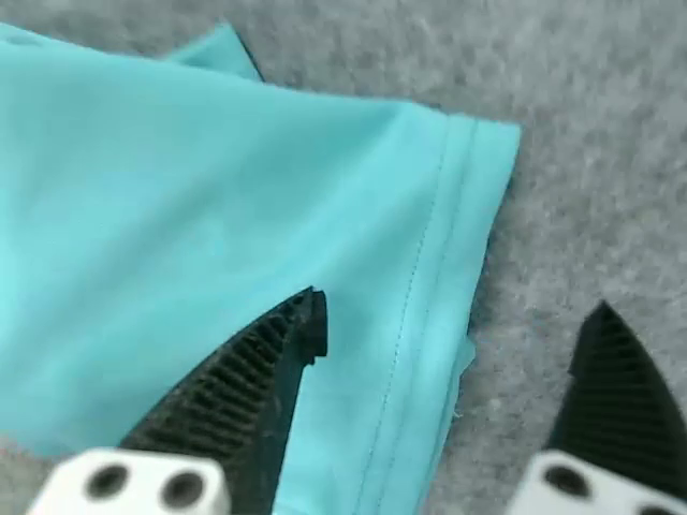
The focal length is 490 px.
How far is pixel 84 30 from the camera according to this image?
5.63 inches

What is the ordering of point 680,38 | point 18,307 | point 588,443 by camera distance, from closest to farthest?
point 588,443 < point 680,38 < point 18,307

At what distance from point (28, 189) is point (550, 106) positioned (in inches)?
6.07

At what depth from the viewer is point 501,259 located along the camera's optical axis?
16.0 centimetres

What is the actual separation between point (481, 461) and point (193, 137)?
16.2cm

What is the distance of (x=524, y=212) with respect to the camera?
0.15 m

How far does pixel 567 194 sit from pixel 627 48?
4.2 centimetres

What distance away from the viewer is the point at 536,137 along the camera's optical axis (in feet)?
0.47

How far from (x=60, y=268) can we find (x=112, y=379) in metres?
0.04

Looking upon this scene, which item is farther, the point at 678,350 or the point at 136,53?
the point at 678,350

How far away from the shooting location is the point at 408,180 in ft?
0.48

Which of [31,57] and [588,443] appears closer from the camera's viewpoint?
[588,443]

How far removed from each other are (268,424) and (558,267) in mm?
111

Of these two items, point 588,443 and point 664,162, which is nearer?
point 588,443

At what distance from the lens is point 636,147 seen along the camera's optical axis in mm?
142

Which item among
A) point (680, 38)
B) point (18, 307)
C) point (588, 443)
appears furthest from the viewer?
point (18, 307)

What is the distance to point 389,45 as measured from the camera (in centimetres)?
13.8

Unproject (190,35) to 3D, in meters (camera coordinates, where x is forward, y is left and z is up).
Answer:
(0.142, 0.043, 0.062)

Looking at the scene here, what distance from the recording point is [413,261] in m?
0.15

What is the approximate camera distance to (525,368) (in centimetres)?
17.6

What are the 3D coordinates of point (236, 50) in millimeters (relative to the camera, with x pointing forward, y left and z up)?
(140, 29, 57)

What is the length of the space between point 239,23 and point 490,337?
5.11 inches

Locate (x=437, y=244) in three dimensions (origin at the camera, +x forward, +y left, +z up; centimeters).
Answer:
(14.9, -3.1, 0.2)
